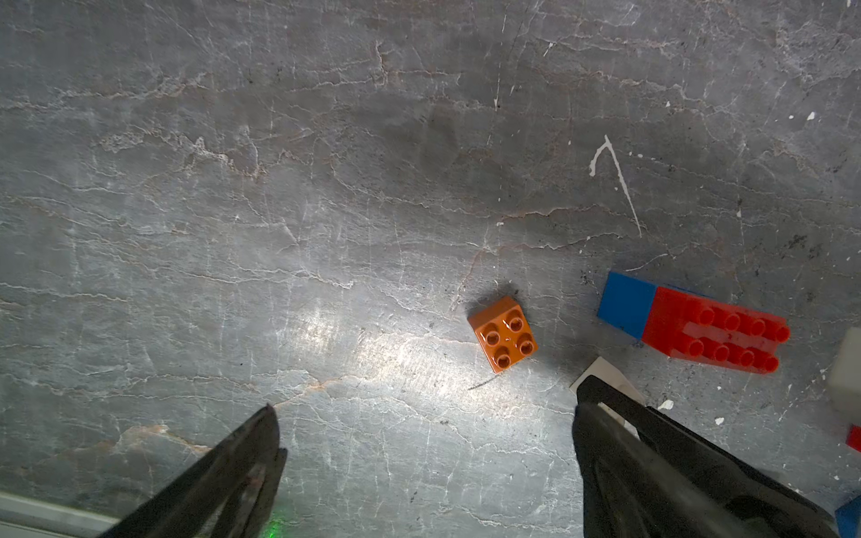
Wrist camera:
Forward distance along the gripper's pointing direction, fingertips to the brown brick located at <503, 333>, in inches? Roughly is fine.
3 in
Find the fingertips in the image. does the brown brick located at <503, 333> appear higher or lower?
higher
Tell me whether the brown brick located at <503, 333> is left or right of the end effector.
right
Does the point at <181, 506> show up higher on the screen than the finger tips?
no
